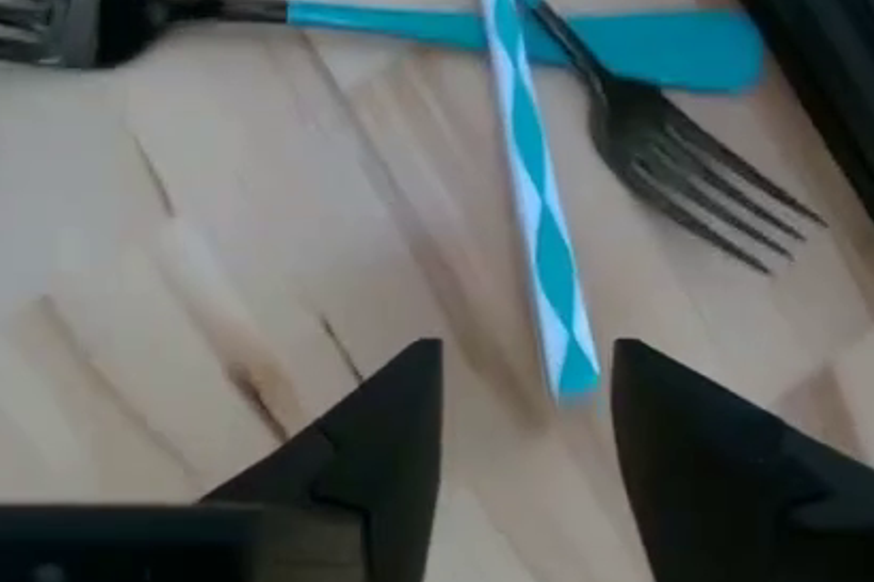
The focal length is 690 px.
> If a banner gradually covered the image from the top down, which of the teal-handled knife @ column 553, row 271 or the teal handle @ column 676, row 47 would be hidden first?
the teal handle
> After rotating this photo by 180 degrees, is the fork @ column 79, row 13 to the right or left of the teal handle @ column 676, row 47?
right
> To put the fork @ column 79, row 13 dead centre, is aiming the camera a bit more to the left the correct fix?
yes
> If the teal handle @ column 676, row 47 had to be moved to sit on the centre marker, should it go right or left?
left
